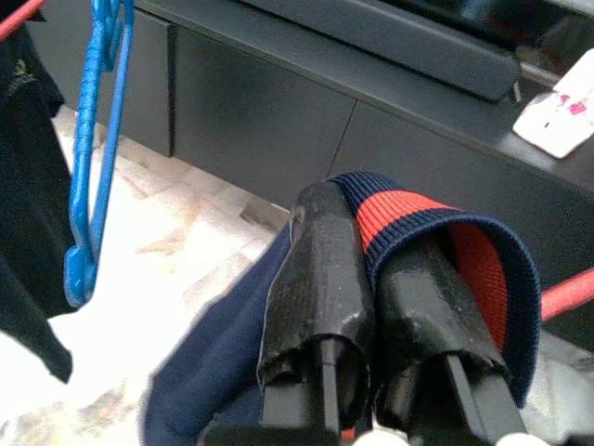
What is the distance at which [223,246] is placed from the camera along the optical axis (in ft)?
3.41

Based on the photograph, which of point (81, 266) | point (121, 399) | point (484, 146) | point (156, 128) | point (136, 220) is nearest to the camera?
point (81, 266)

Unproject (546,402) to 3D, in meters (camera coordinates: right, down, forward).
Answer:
(0.576, 0.432, 0.880)

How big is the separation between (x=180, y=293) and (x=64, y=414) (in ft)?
1.06

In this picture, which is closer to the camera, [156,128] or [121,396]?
[121,396]

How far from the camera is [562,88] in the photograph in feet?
1.99

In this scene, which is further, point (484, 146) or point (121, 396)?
point (121, 396)

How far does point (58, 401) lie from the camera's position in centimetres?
73.3

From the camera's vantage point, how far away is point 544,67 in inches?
30.36

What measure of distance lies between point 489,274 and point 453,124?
621 mm

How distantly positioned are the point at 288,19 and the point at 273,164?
0.976 ft

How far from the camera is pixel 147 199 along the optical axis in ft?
3.65

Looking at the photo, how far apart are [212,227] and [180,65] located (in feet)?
1.52

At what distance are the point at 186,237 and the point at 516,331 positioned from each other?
3.391 feet

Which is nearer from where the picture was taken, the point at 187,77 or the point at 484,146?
the point at 484,146

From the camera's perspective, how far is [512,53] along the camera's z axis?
2.320ft

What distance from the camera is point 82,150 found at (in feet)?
0.67

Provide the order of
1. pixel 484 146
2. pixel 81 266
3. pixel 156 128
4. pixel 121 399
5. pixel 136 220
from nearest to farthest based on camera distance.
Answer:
pixel 81 266
pixel 484 146
pixel 121 399
pixel 156 128
pixel 136 220

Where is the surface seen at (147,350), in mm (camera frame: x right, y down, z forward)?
(-334, 291, 821)

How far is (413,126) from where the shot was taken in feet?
2.11

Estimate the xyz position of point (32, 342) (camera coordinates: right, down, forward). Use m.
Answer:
(-0.374, 0.175, 0.525)

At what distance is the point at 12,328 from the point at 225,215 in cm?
66.0

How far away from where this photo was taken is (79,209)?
204mm
